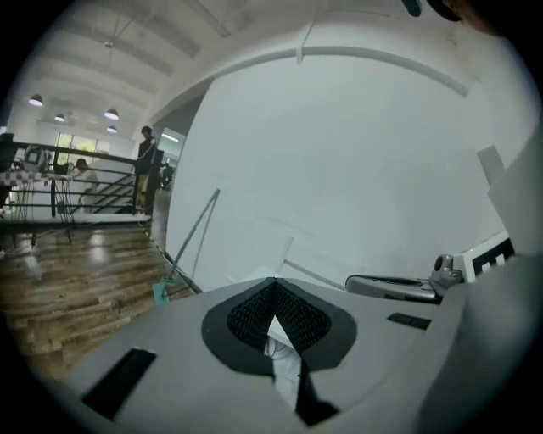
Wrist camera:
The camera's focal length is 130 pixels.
Q: What depth does the camera see the spot at (204,258) at? Round it.
A: 85 cm.
Q: Which of the spot at (194,146) and the spot at (309,192) is at the front, depth-wise?
A: The spot at (309,192).
Q: Is the spot at (383,223) or the spot at (187,280) the nearer one?
A: The spot at (383,223).
Q: i need the depth for the spot at (351,191)
Round it.
A: 49 cm.
Q: How far is it from the spot at (383,223) over to the spot at (351,191)? Round it.
A: 19 cm.
Q: distance from camera to the spot at (249,248)? Round it.
A: 69 cm.
